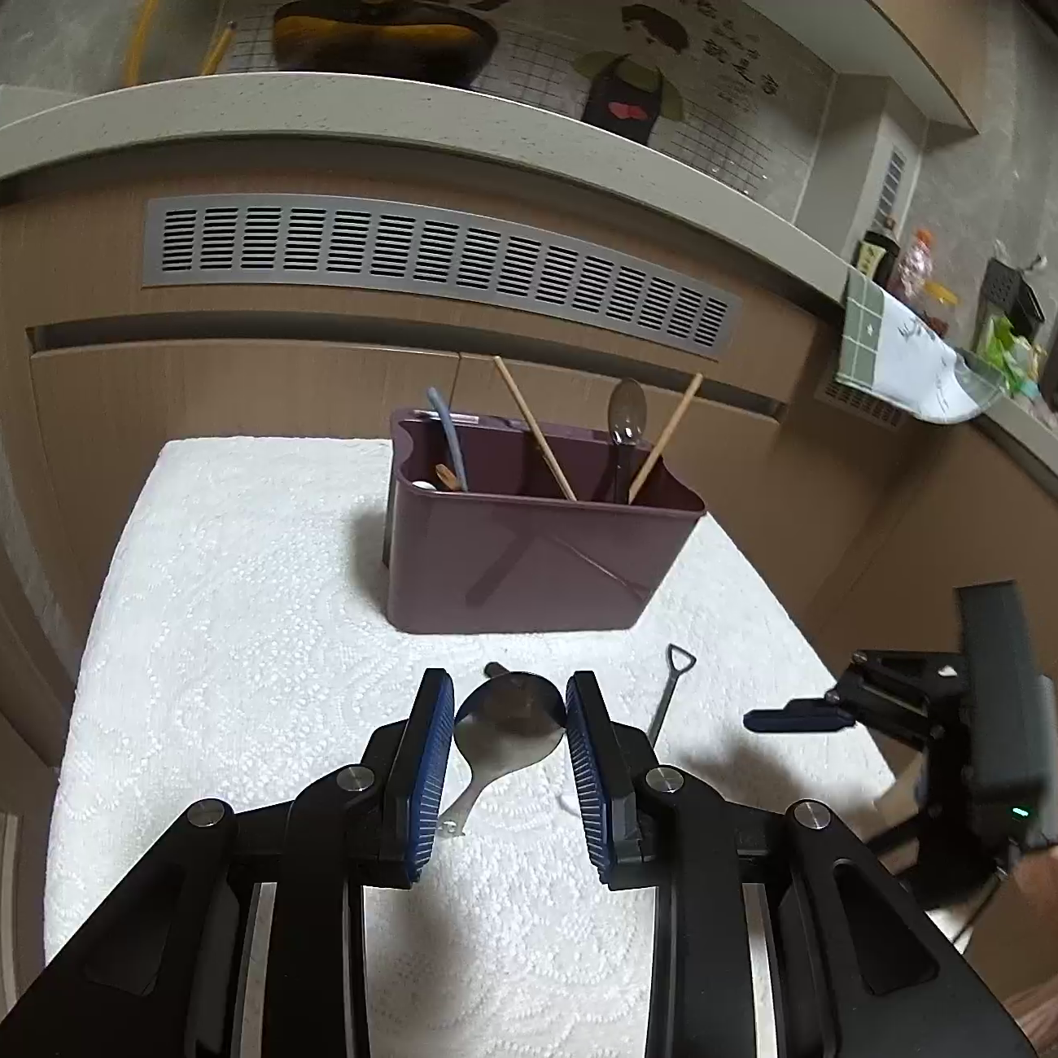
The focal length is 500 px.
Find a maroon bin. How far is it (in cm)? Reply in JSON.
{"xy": [502, 556], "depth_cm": 27.1}
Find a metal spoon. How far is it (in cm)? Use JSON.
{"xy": [511, 721], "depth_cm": 11.4}
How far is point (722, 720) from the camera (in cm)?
30.0
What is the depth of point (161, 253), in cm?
29.1
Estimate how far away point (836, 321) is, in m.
0.51
